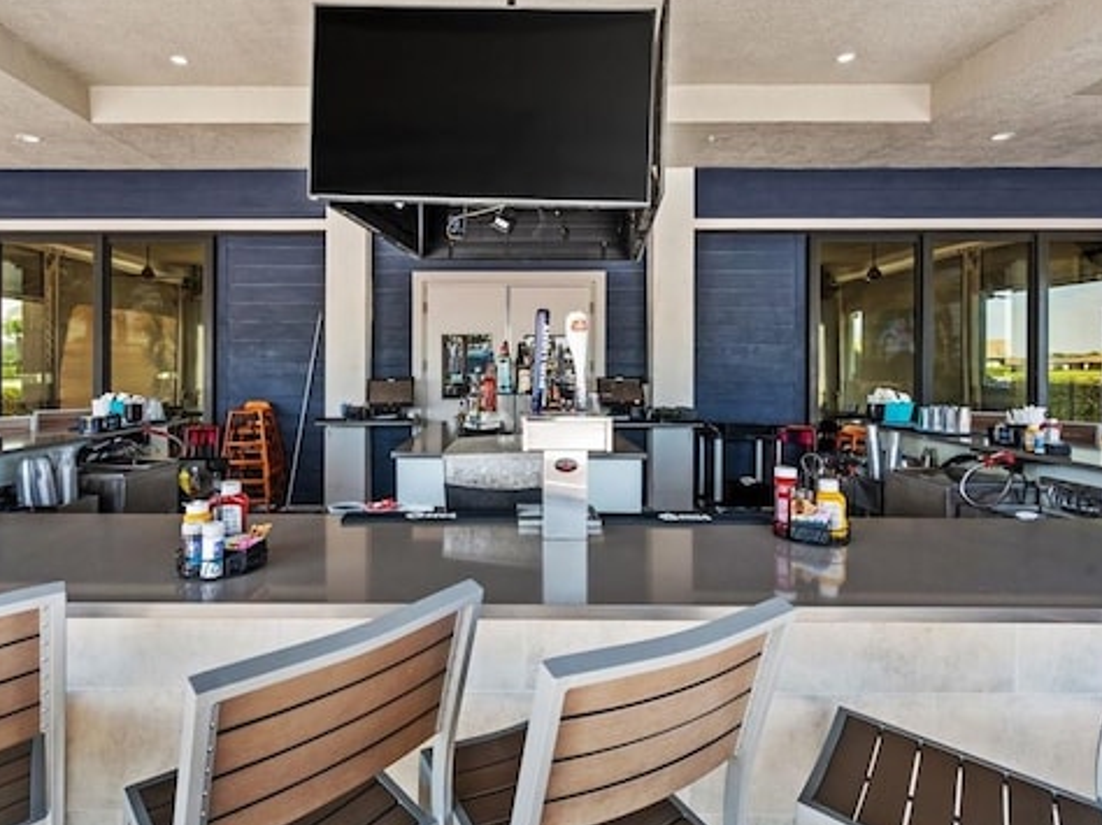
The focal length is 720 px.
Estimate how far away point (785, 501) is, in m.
1.900
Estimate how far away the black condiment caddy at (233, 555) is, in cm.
159.9
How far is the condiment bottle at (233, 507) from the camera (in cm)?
167.2
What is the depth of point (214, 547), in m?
1.559
